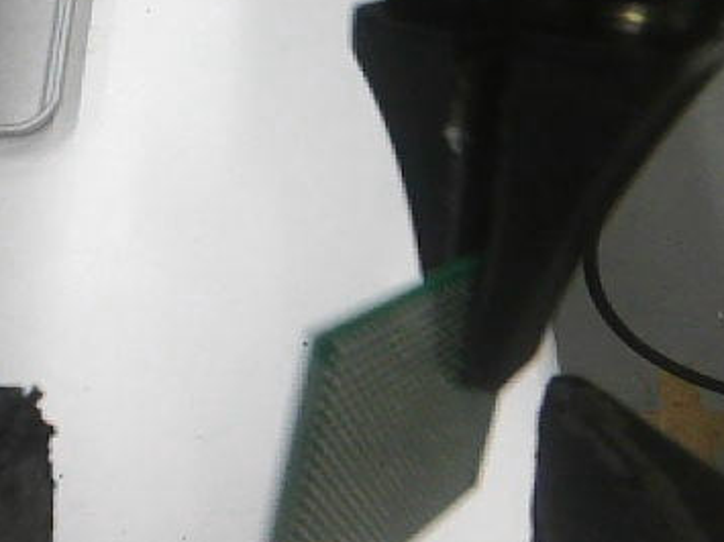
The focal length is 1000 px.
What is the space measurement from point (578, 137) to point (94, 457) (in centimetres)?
23.6

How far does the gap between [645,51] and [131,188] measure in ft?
0.916

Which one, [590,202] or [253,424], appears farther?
[253,424]

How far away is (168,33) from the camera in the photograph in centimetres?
42.4

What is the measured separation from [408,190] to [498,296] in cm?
2.3

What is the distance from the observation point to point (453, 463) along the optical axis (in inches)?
7.69

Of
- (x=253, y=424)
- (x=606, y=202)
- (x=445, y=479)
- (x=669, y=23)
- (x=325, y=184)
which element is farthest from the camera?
(x=325, y=184)

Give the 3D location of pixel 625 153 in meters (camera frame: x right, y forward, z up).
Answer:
(0.038, 0.149, 0.017)

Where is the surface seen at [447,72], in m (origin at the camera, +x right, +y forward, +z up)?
(0.013, 0.154, 0.031)

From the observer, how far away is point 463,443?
196mm

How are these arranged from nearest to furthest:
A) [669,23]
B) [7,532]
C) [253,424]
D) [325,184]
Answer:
[7,532] → [669,23] → [253,424] → [325,184]

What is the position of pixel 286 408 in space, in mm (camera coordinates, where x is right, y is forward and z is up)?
(-26, 339, -46)

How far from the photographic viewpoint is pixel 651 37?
137 mm

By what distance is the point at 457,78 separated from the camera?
15.4cm

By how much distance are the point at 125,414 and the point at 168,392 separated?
0.016 m

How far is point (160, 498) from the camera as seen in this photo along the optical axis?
0.326 meters

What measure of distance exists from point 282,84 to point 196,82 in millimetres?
36

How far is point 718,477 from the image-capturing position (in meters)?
0.093

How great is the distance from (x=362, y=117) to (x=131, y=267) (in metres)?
0.109

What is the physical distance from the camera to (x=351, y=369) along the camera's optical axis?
146 millimetres

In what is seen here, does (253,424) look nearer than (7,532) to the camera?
No

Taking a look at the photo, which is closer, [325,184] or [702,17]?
[702,17]

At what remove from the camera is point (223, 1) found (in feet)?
1.416
